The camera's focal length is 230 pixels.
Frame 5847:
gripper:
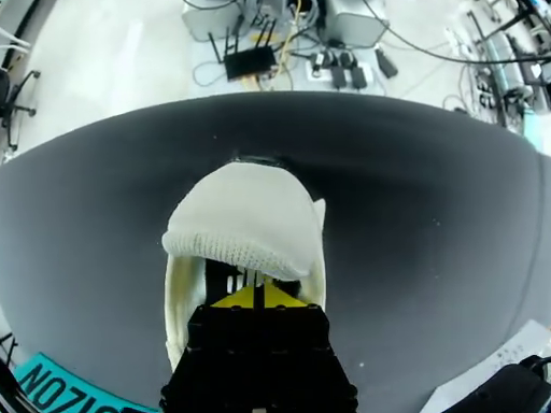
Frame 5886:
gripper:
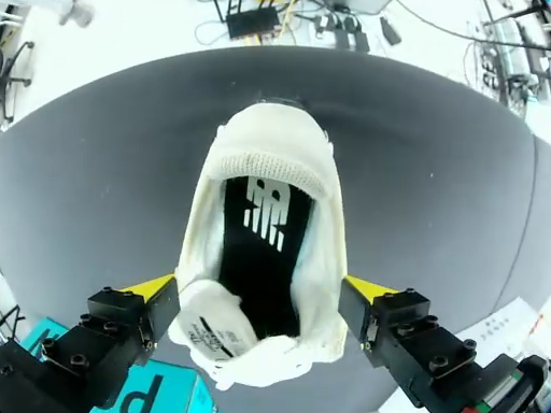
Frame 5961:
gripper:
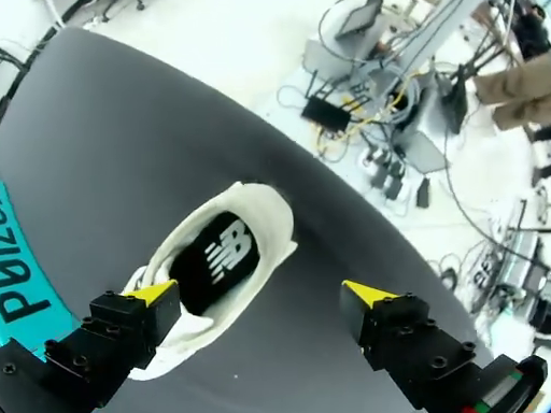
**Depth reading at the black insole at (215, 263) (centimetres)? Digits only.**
19.5

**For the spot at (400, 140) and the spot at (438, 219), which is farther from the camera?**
spot at (438, 219)

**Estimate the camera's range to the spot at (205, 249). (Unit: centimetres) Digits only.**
19.4

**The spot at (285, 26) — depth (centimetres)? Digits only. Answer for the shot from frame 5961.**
105.1

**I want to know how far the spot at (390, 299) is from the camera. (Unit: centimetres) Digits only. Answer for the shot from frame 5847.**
18.1

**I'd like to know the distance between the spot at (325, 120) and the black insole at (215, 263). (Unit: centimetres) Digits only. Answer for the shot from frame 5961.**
85.4

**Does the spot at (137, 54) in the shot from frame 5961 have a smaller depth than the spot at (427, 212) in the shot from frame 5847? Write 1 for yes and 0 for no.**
0

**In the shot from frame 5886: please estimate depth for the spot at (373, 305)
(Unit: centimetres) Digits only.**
7.5

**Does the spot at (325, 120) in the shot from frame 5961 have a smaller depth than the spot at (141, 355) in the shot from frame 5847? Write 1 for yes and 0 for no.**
0

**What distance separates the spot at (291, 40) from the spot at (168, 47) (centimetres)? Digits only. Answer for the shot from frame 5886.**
55.4

